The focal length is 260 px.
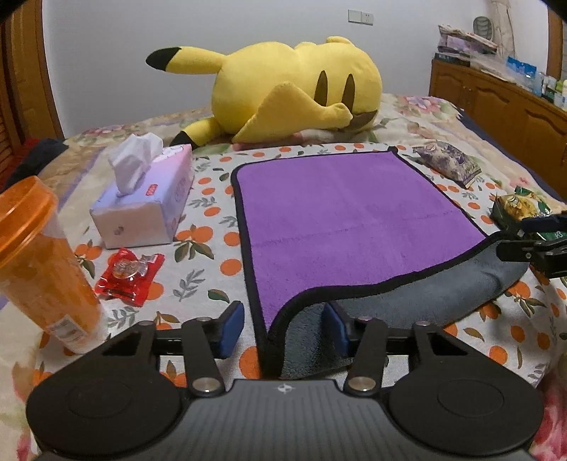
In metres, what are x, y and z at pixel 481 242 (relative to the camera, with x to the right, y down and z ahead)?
(0.215, -0.003, 0.234)

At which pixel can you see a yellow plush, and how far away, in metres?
(284, 92), 0.393 metres

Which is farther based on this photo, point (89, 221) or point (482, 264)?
point (89, 221)

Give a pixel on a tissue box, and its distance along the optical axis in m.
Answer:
(145,202), 0.231 m

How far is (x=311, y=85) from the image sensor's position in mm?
471

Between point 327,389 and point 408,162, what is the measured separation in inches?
17.53

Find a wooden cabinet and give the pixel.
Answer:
(503, 103)

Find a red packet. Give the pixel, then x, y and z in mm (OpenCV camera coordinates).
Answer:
[129, 271], at (-149, 25, 218)

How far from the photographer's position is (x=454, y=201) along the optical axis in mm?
334

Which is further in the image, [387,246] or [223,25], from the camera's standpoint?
[223,25]

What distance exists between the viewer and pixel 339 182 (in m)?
0.353

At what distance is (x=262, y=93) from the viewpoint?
17.31 inches

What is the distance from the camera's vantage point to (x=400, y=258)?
244mm

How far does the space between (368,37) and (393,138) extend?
4.178ft

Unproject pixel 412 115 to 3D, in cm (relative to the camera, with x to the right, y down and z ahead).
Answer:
(43.1, -44.4, 74.8)

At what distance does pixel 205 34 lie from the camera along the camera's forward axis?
3.531ft

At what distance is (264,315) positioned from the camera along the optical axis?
200 mm

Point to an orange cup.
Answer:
(39, 261)

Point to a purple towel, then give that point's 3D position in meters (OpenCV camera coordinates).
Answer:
[347, 220], at (0.068, -0.027, 0.289)

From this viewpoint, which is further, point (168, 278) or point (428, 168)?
point (428, 168)

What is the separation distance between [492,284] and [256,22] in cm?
161.9

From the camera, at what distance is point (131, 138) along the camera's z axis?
21.6cm

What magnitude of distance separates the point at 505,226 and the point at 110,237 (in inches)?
19.64
